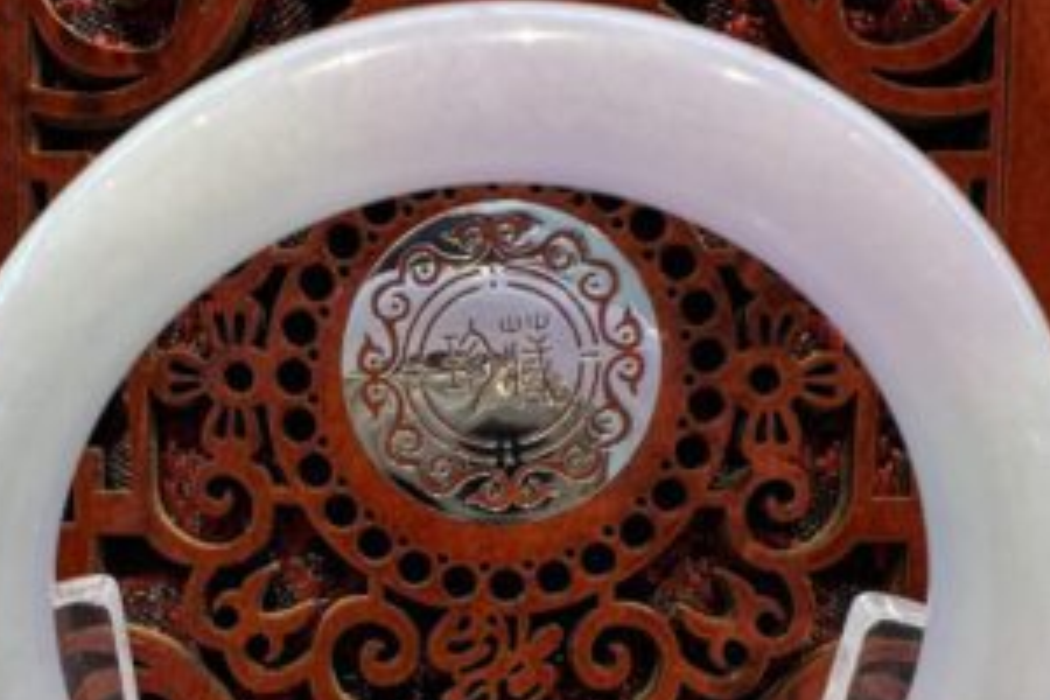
the translucent white bangle @ 554,138 vs the silver medallion @ 502,362, which is further away
Answer: The silver medallion
The silver medallion @ 502,362: how wide?
Answer: 0.028m
